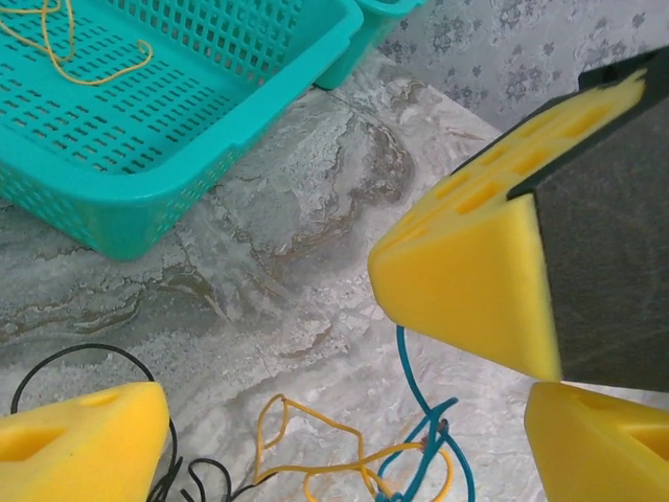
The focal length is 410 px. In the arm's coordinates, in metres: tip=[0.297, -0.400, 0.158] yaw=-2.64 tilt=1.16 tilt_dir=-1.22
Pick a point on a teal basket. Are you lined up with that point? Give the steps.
Teal basket: at (110, 161)
Spot straight below the gripper: (251, 498)
Error right in the picture ≈ -0.125 m
Error up in the picture ≈ 0.188 m
Picture right, in the arm's axes = (cos(yaw), sin(yaw)) = (cos(-2.64), sin(-2.64)) = (-0.877, -0.481)
Picture up, in the arm's axes = (-sin(yaw), cos(yaw)) = (0.481, -0.877)
Move = error right × picture right + error up × picture up = -0.125 × (-0.877, -0.481) + 0.188 × (0.481, -0.877) = (0.200, -0.105) m
New position = tip + move = (0.297, -0.400) + (0.200, -0.105) = (0.497, -0.505) m
Distance to move = √(0.200² + (-0.105)²) = 0.226 m
Lined up (within 0.02 m)? 0.226 ≥ 0.02, so no
